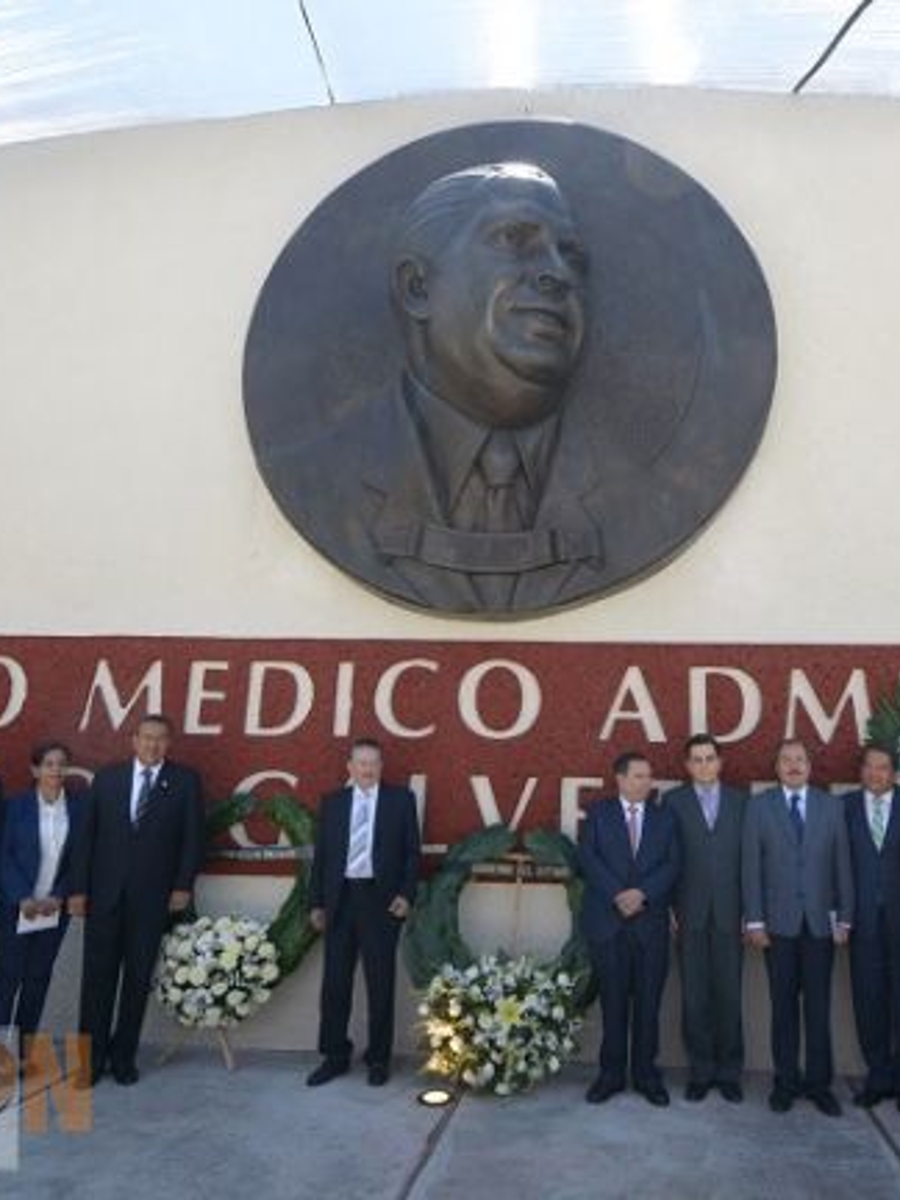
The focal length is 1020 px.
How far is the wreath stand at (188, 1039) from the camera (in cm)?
447.7
